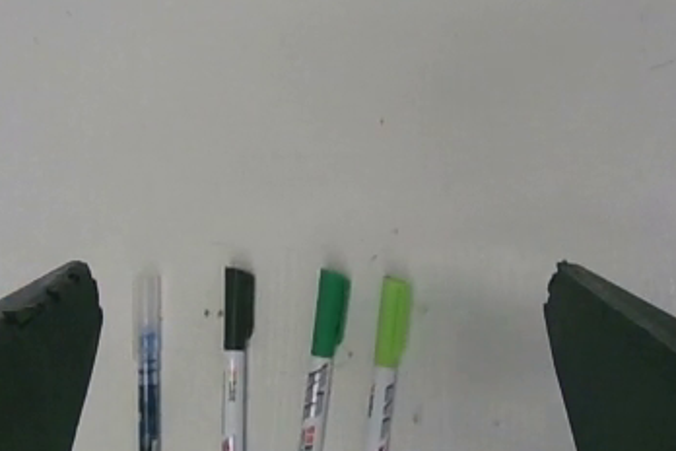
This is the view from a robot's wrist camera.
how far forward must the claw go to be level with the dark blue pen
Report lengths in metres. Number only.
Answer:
0.065
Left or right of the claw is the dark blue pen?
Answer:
left
